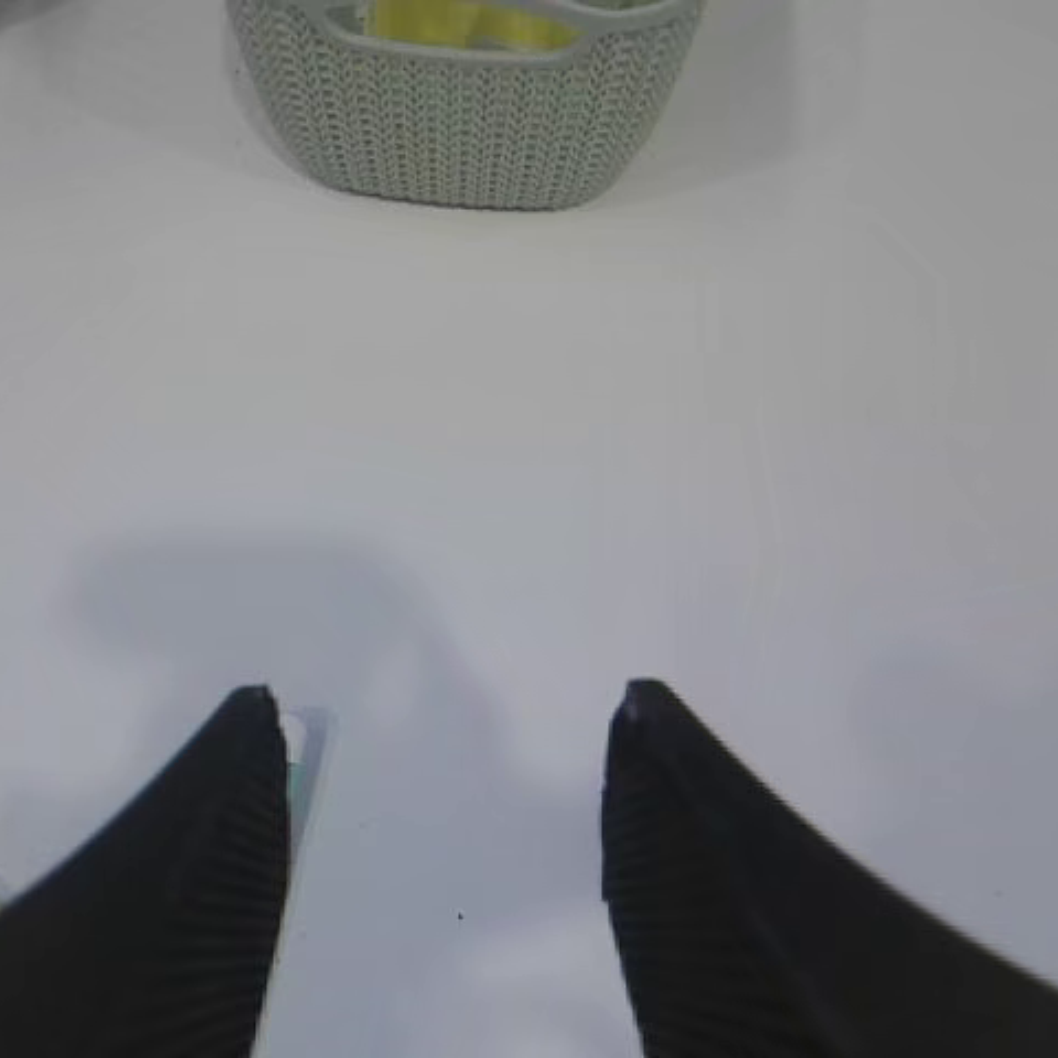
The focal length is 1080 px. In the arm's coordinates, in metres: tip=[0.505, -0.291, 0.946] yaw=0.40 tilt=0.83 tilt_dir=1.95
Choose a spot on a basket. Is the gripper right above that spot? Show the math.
Basket: pixel (444, 126)
Where the gripper would land: (418, 844)
Offset right in the picture: about 0.009 m
Offset up in the picture: about 0.211 m
Picture right, in the arm's axes = (cos(yaw), sin(yaw)) = (cos(0.40), sin(0.40)) = (0.921, 0.389)
Picture up, in the arm's axes = (-sin(yaw), cos(yaw)) = (-0.389, 0.921)
Move = offset right * picture right + offset up * picture up = 0.009 * (0.921, 0.389) + 0.211 * (-0.389, 0.921) = (-0.074, 0.198) m
Goal = tip + move = (0.505, -0.291) + (-0.074, 0.198) = (0.431, -0.093) m
Length of the move = sqrt((-0.074)^2 + 0.198^2) = 0.211 m
Lined up (within 0.02 m)? 0.211 >= 0.02, so no
